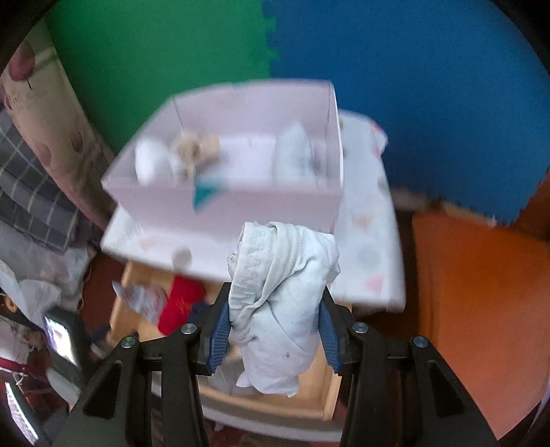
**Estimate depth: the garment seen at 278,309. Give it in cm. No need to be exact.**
Roughly 10 centimeters.

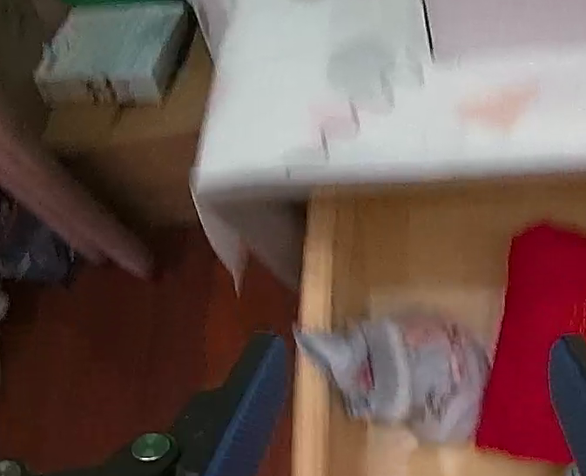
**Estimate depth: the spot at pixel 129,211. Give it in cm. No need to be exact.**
Roughly 74 centimeters.

